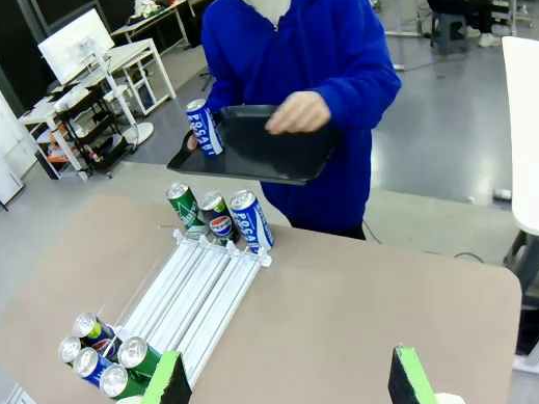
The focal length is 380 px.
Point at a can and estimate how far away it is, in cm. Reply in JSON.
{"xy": [246, 209], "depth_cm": 67.2}
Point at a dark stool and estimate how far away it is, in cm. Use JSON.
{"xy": [452, 37], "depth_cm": 305.7}
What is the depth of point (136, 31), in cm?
371.1
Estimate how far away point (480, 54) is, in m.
2.998
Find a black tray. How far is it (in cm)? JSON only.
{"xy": [292, 159], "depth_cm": 74.2}
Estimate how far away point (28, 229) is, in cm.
268.1
